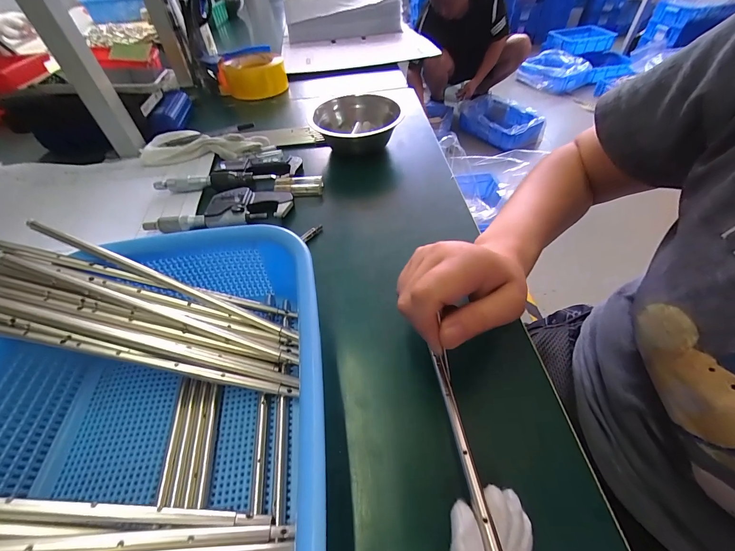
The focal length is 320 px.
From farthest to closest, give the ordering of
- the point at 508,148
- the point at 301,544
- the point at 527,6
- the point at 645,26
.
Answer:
the point at 527,6, the point at 645,26, the point at 508,148, the point at 301,544

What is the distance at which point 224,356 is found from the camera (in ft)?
0.757

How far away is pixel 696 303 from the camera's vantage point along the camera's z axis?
0.192 meters

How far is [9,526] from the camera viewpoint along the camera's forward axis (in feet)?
0.503

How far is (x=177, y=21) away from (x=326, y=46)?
33.2 cm

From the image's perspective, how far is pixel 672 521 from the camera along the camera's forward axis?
0.245m

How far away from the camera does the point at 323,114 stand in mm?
444

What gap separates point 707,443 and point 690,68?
22.8cm

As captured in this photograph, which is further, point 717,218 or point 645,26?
point 645,26

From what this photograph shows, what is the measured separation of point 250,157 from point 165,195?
0.116m

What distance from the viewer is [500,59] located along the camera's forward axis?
1612 millimetres

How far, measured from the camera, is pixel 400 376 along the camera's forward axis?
9.70 inches

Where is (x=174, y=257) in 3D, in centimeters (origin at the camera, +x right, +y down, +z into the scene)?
(-15.5, -1.4, 26.0)

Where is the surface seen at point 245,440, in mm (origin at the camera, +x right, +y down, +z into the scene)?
(-84, 113, 223)

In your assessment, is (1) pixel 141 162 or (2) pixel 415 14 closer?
(1) pixel 141 162

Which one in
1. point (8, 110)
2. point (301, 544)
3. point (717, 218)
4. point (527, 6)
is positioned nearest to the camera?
point (301, 544)

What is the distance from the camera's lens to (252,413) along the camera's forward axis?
23.2cm

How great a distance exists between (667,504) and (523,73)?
7.711 ft

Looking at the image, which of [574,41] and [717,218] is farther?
[574,41]

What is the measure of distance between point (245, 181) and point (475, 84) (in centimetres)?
167.5

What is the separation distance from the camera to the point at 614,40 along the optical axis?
1.943 m

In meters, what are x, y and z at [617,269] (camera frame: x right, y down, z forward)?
(0.414, -0.010, 0.536)

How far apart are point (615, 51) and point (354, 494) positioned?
2.760 meters
